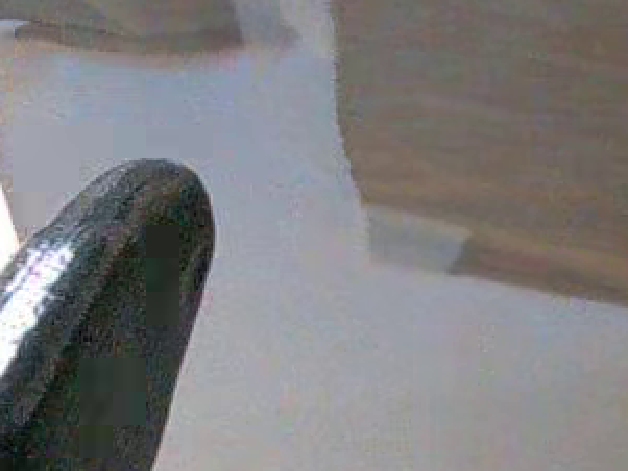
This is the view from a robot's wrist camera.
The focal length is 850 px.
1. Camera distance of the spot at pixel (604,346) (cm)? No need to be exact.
It's roughly 37 cm from the lens.
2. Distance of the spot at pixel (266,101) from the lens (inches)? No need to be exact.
I'd estimate 14 in.
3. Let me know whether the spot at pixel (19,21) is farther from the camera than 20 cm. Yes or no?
yes
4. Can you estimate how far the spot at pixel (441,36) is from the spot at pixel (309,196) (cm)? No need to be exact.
The distance is about 11 cm.
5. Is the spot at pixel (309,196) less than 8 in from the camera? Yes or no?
no
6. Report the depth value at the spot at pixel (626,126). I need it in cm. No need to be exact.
Around 29 cm.
